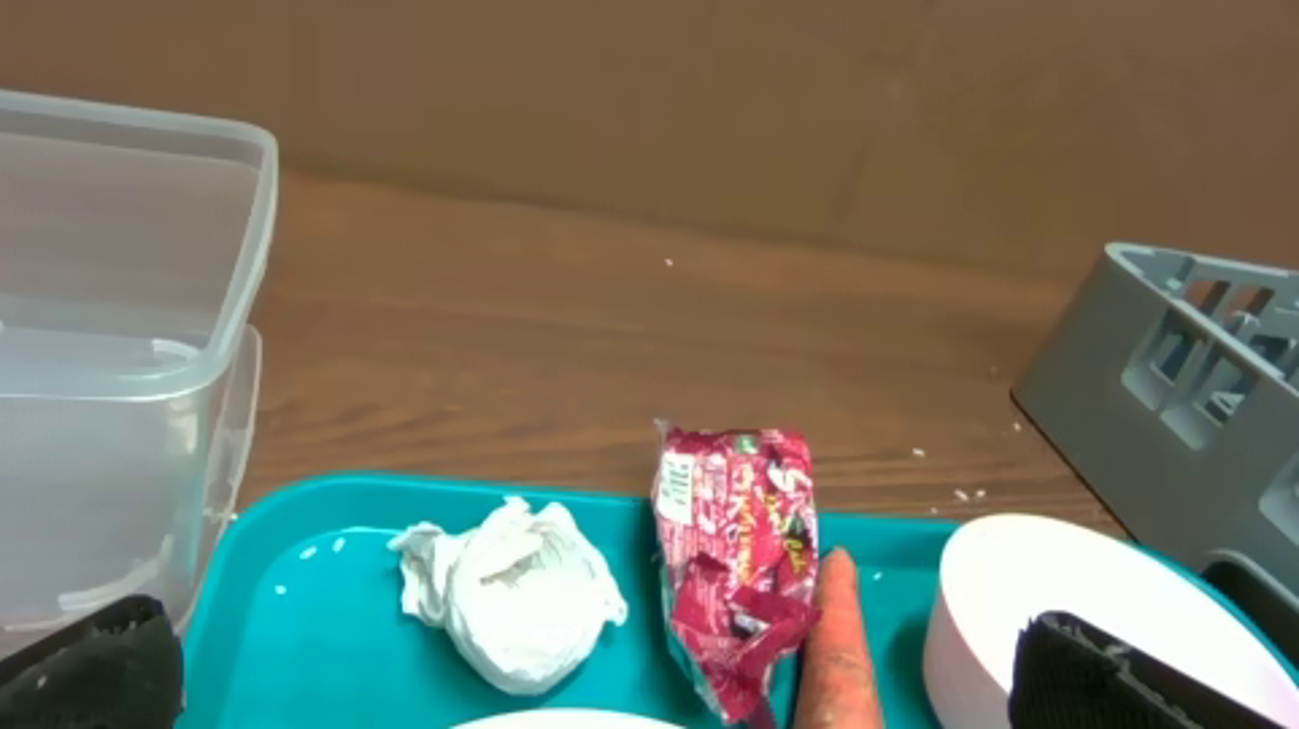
In the camera image, which way does the gripper travel when it goes straight from the red crinkled snack wrapper over to the white tissue: right or left?
Left
If the white tissue were pushed directly away from the red crinkled snack wrapper, would it move to the left or right in the image?
Left
Which way should the camera pan to bring the white bowl at x=1024, y=565 to the centre of the view, left or right?
Right
